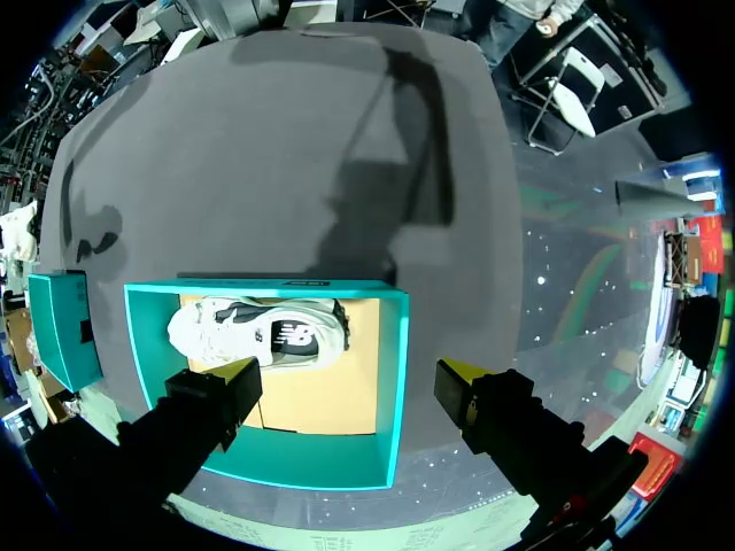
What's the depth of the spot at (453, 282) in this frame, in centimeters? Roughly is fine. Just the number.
39
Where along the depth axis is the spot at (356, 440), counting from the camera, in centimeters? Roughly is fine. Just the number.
36
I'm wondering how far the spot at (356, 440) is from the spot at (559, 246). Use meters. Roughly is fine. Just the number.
1.66
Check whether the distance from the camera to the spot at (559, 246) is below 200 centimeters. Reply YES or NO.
YES
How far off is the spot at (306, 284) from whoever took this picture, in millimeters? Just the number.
293
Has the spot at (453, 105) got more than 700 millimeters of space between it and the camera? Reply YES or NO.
NO
